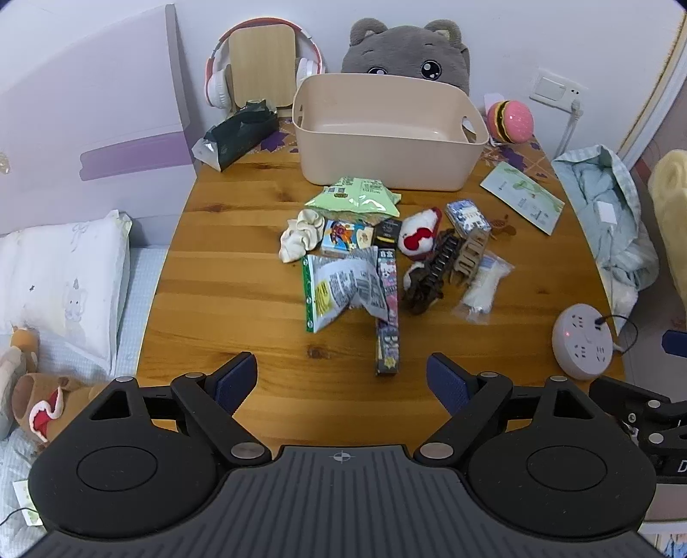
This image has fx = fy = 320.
Question: Which is farther from the spot the photo was taken from, the green snack bag seen at (354, 198) or the grey-white snack bag seen at (343, 287)? Reply in plain English.
Answer: The green snack bag is the more distant one.

Question: In terms of distance to the camera, which is greater: the red-white plush seen at (418, 234) or the green leaflet seen at (521, 198)? Reply in plain English.
Answer: The green leaflet is further away.

Question: Compared with the surface at (283, 361), is the wooden stand seen at (259, 64) farther from the camera? Yes or no?
Answer: yes

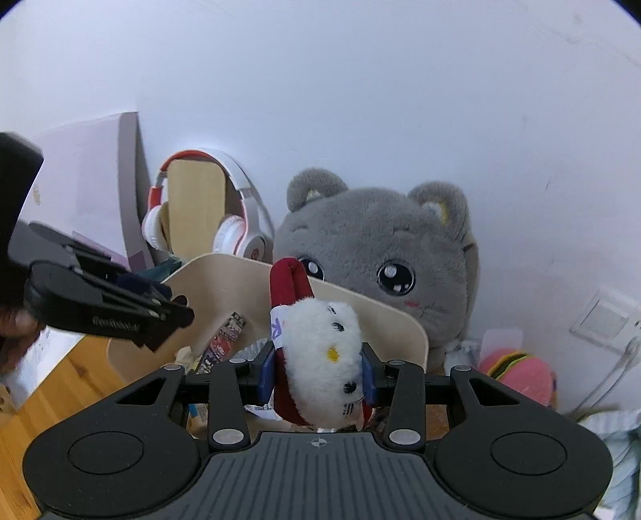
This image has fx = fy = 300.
Question: Which is farther from the spot the photo was taken from, the surface at (149, 223) or the surface at (319, 247)? Reply in plain English.
Answer: The surface at (149, 223) is the more distant one.

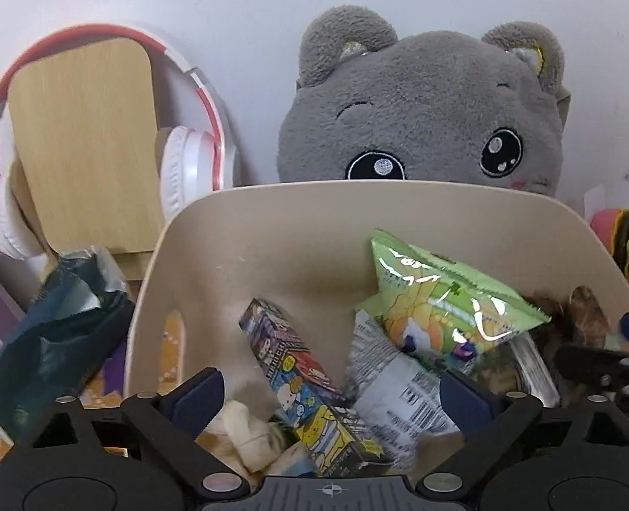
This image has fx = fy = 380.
Question: Which is farther from the spot the photo was taken from, the surface at (595, 423) or the cartoon-printed box seen at (293, 356)? Reply in plain English.
Answer: The cartoon-printed box seen at (293, 356) is the more distant one.

